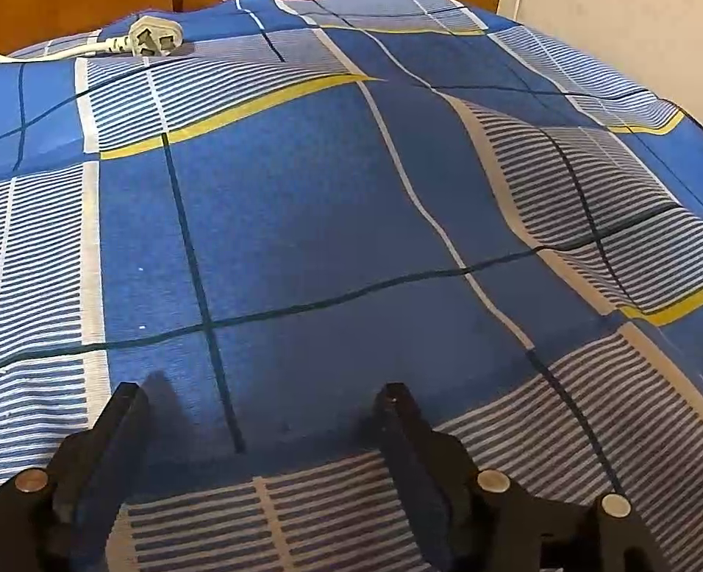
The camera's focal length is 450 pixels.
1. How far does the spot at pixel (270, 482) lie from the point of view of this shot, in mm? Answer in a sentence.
The camera is 108 millimetres from the spot at pixel (270, 482).
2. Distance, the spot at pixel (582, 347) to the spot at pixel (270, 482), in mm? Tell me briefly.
Roughly 117 millimetres in a straight line.
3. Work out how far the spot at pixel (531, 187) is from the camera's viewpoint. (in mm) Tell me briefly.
Estimated at 194 millimetres.
